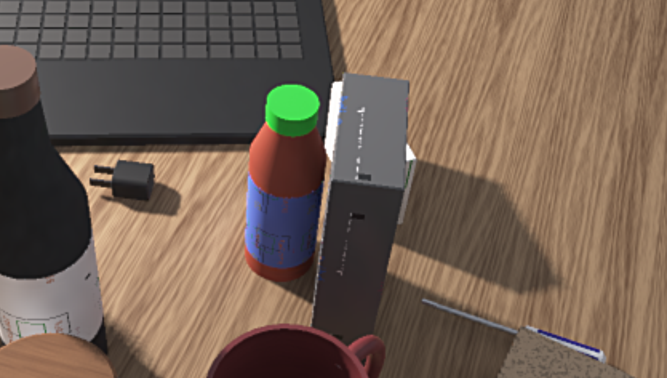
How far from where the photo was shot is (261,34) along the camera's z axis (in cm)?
80.6

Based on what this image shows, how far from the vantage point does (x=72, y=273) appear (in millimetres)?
511

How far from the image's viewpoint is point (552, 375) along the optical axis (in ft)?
1.85

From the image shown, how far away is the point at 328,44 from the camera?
0.81 m

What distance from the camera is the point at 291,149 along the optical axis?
1.885 ft

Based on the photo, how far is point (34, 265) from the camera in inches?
19.32

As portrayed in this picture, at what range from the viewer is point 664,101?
2.678 ft

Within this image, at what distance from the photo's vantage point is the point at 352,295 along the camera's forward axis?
55.7 cm
